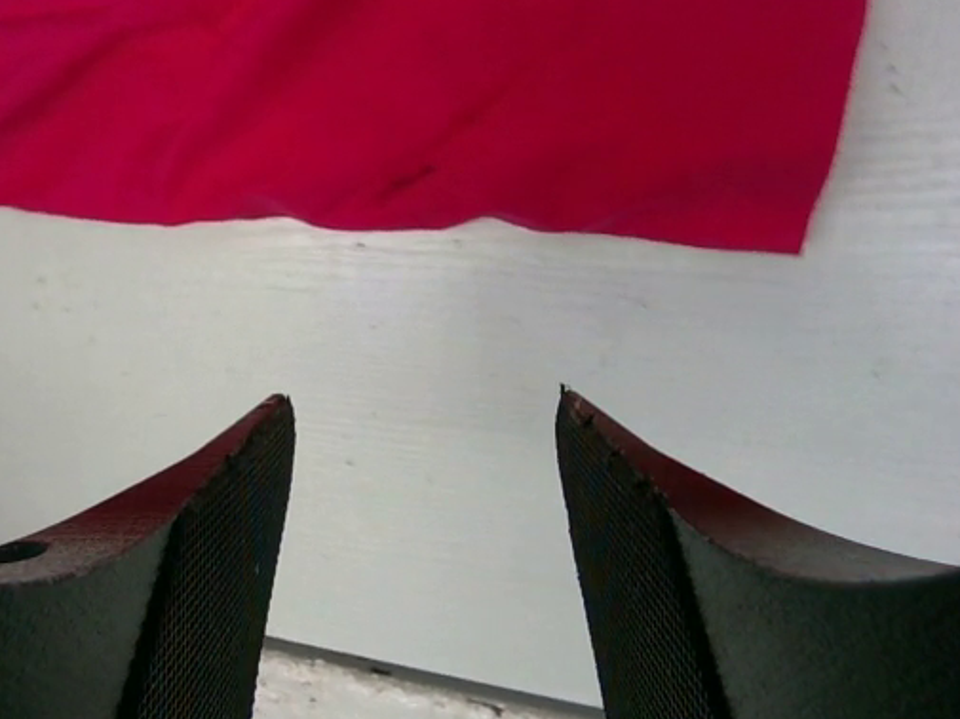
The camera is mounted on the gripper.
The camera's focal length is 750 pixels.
1. In which lateral direction, left or right, does the red fabric at pixel (339, 33) sit relative to the gripper?
That's left.
2. How far is the red fabric at pixel (339, 33) from where the picture was taken? (Unit: millimeters)
213 millimeters, roughly.
